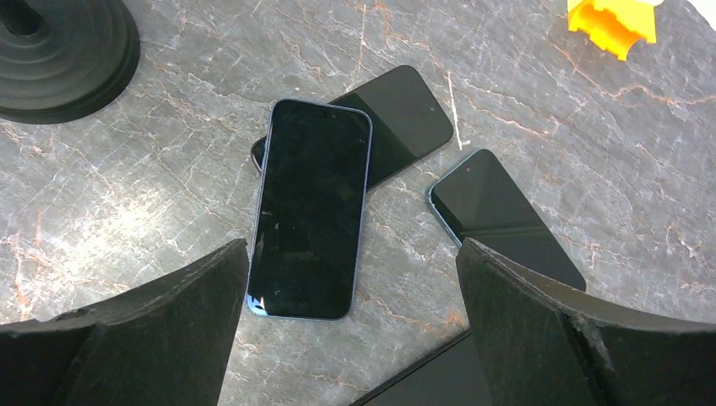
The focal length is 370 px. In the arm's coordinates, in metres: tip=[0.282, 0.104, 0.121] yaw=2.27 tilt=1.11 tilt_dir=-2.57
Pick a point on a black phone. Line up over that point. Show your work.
Black phone: pixel (396, 101)
Going straight down, the gripper lands at: (318, 258)
Error right in the picture ≈ 0.057 m
Error up in the picture ≈ 0.121 m
Picture right, in the arm's axes = (cos(yaw), sin(yaw)) = (cos(2.27), sin(2.27)) = (-0.644, 0.765)
Picture up, in the arm's axes = (-sin(yaw), cos(yaw)) = (-0.765, -0.644)
Move = error right × picture right + error up × picture up = 0.057 × (-0.644, 0.765) + 0.121 × (-0.765, -0.644) = (-0.129, -0.034) m
New position = tip + move = (0.282, 0.104) + (-0.129, -0.034) = (0.153, 0.070) m
Length of the move = √((-0.129)² + (-0.034)²) = 0.133 m
Lined up before moving (within 0.02 m)? 0.133 ≥ 0.02, so no
